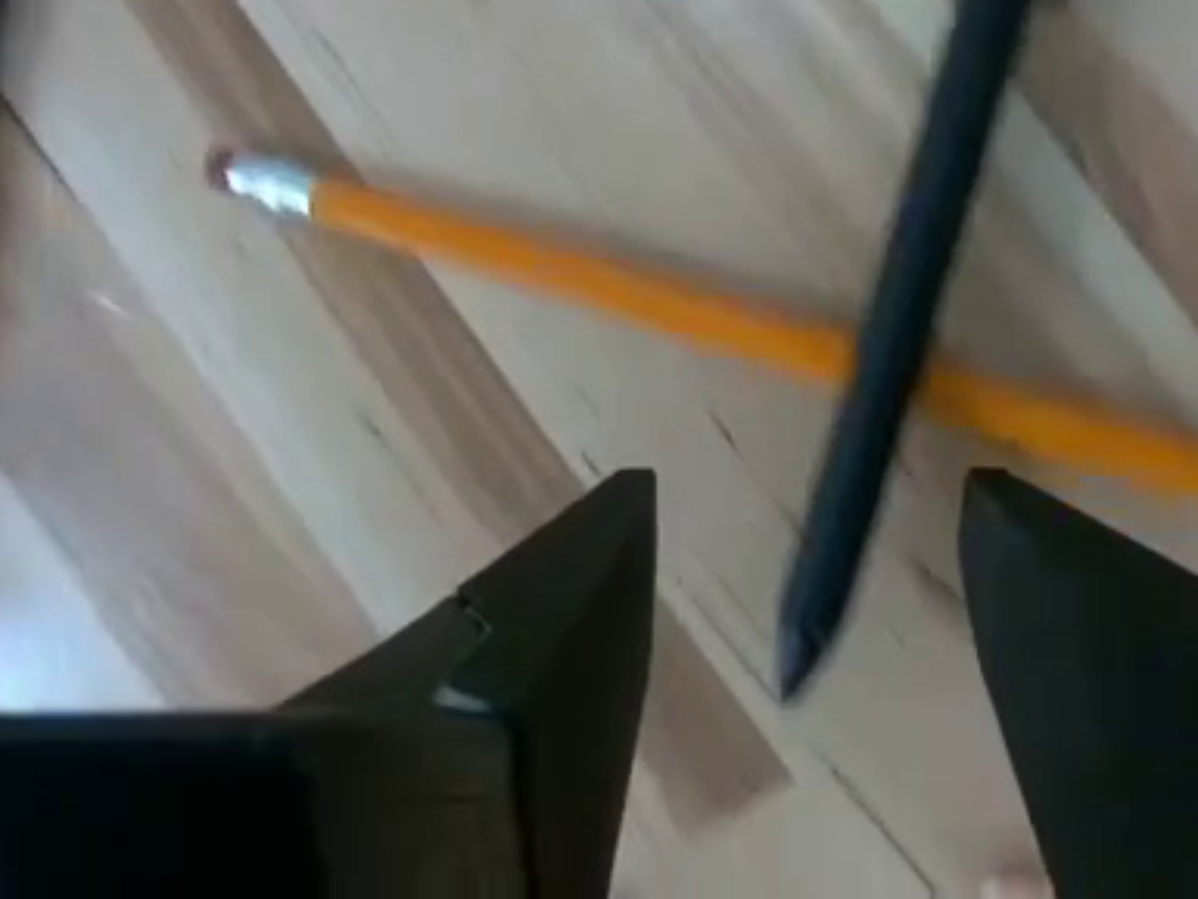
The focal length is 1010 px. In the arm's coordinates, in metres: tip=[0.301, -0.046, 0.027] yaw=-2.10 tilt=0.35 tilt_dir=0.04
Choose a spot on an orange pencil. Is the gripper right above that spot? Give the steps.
Orange pencil: pixel (1059, 430)
Going straight down, the gripper lands at: (856, 471)
Gap right in the picture ≈ 0.028 m
Gap up in the picture ≈ 0.006 m
Picture right, in the arm's axes = (cos(yaw), sin(yaw)) = (cos(-2.10), sin(-2.10)) = (-0.505, -0.863)
Picture up, in the arm's axes = (-sin(yaw), cos(yaw)) = (0.863, -0.505)
Move = gap right × picture right + gap up × picture up = 0.028 × (-0.505, -0.863) + 0.006 × (0.863, -0.505) = (-0.009, -0.027) m
Target = tip + move = (0.301, -0.046) + (-0.009, -0.027) = (0.292, -0.073) m
Length of the move = √((-0.009)² + (-0.027)²) = 0.028 m
Lined up (within 0.02 m)? 0.028 ≥ 0.02, so no
